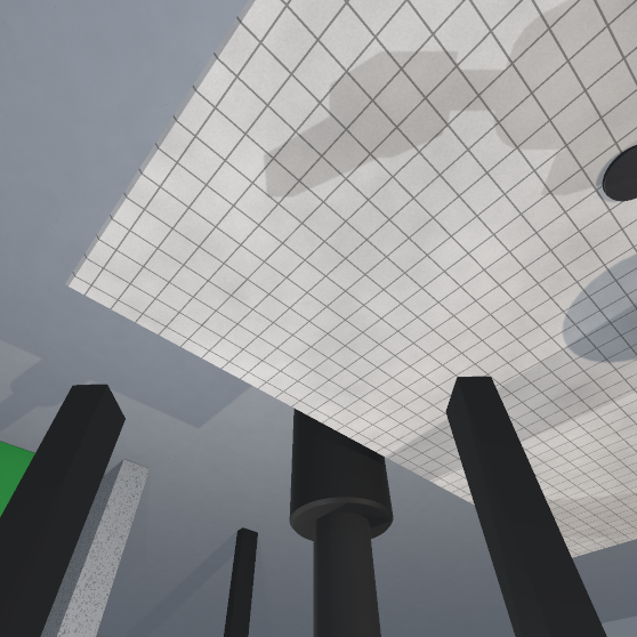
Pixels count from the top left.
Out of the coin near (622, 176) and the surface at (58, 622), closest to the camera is the coin near (622, 176).
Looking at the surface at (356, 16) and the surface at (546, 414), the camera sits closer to the surface at (356, 16).
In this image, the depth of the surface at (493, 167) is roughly 174 mm.
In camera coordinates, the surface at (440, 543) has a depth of 2330 mm.
